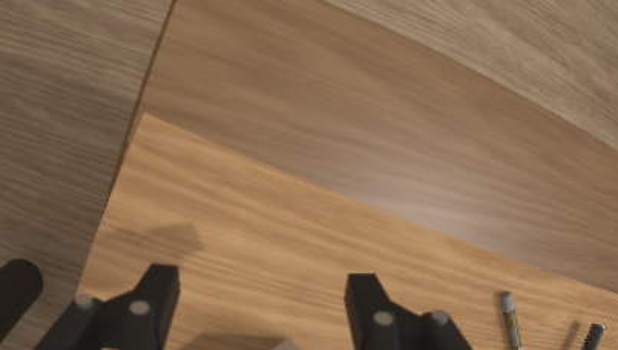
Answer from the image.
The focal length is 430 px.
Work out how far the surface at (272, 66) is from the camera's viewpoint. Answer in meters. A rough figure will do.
About 0.17 m

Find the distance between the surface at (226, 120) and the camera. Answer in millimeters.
About 167 mm

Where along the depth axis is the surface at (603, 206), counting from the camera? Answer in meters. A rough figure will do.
About 0.26 m

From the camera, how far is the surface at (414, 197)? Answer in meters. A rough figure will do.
About 0.20 m

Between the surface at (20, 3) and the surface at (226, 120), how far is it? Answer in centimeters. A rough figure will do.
About 81 cm

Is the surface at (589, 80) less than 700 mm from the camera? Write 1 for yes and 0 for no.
0

